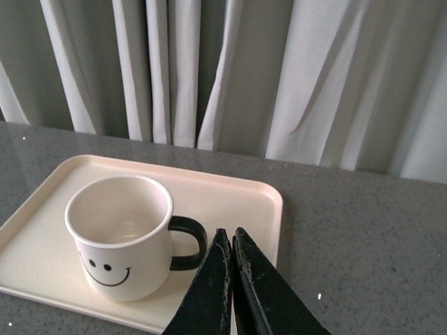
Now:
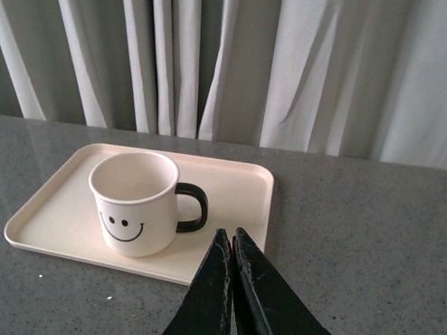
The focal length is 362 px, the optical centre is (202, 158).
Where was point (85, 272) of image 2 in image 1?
[63, 319]
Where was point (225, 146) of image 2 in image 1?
[227, 157]
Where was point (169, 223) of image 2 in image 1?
[162, 261]
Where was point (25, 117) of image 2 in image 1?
[7, 120]
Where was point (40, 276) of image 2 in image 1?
[9, 325]
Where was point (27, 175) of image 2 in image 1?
[4, 192]
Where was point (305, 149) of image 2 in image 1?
[317, 163]
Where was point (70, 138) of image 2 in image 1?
[54, 146]
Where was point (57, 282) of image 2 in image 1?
[29, 333]
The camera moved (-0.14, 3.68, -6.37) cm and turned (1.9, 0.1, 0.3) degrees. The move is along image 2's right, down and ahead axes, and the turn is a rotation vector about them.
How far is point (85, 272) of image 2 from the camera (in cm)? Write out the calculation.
Match in image 1: (63, 319)
Lens distortion: small
With the camera's turn undone = (63, 319) rotated by (-1.9, -0.1, -0.3) degrees = (61, 334)
Disparity in y = 334 - 272 = 62 px
Pixels from centre = 334 - 158 = 176 px
Depth = (focal length * move down - pixels from centre * move ahead) / disparity = (362 * 3.68 - 176 * (-6.37)) / 62 = (1332.16 - (-1121.12)) / 62 = 2453.28 / 62 = 39.6 cm
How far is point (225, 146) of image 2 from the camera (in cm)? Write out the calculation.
Match in image 1: (227, 157)
Lens distortion: small
With the camera's turn undone = (227, 157) rotated by (-1.9, -0.1, -0.3) degrees = (226, 169)
Disparity in y = 169 - 146 = 23 px
Pixels from centre = 169 - 158 = 11 px
Depth = (focal length * move down - pixels from centre * move ahead) / disparity = (362 * 3.68 - 11 * (-6.37)) / 23 = (1332.16 - (-70.07)) / 23 = 1402.23 / 23 = 61.0 cm
